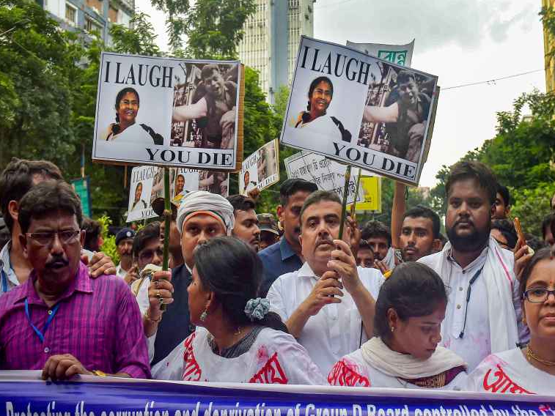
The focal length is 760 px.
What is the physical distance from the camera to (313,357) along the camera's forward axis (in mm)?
3655

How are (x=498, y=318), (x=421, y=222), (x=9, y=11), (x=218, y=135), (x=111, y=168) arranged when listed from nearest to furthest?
1. (x=498, y=318)
2. (x=218, y=135)
3. (x=421, y=222)
4. (x=9, y=11)
5. (x=111, y=168)

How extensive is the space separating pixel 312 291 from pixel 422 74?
1.43 m

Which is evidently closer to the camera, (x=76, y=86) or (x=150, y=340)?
(x=150, y=340)

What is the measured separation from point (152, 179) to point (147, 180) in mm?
79

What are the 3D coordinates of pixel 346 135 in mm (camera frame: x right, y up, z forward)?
(375, 397, 4145)

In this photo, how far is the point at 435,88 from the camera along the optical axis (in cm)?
422

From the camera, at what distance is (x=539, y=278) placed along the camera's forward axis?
3.05 metres

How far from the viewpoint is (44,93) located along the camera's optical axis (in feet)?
83.8

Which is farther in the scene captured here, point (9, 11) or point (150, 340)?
point (9, 11)

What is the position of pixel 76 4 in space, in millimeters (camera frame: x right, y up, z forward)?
(-14098, 14282, 53739)

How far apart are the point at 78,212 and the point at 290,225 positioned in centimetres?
206

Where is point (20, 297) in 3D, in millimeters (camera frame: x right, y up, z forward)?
(-1036, -362, 3094)

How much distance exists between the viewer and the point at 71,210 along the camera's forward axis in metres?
3.14

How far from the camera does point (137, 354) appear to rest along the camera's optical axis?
10.1ft

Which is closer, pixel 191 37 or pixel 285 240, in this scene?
pixel 285 240

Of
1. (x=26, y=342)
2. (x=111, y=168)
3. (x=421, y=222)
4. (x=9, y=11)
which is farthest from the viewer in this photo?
(x=111, y=168)

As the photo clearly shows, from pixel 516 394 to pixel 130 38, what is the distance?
25473mm

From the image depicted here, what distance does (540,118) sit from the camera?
60.3 feet

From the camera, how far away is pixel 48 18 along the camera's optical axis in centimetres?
2727

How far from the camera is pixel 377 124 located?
413cm

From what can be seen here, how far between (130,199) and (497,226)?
4005 mm

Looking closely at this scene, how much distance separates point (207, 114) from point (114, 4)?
60.7m
